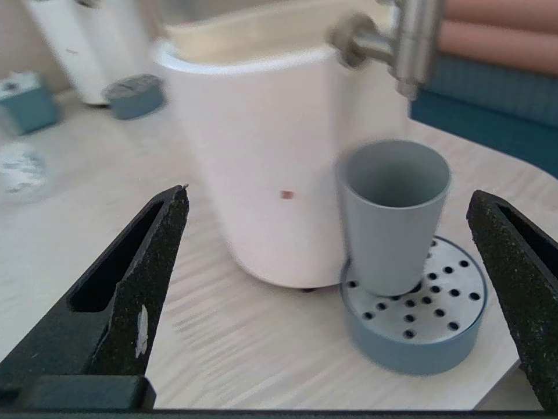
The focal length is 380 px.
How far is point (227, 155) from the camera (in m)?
0.30
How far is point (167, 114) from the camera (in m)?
0.82
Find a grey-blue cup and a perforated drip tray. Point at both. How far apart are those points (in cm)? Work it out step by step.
Grey-blue cup: pixel (394, 172), depth ≈ 30.8 cm
Perforated drip tray: pixel (415, 327), depth ≈ 30.2 cm
Offset across the image ≈ 12.5 cm
Depth offset = 30.8 - 30.2 = 0.6 cm
Straight-line distance = √(offset across the image² + depth offset²) = √(12.5² + 0.6²) = 12.5 cm
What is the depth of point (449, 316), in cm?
30.3
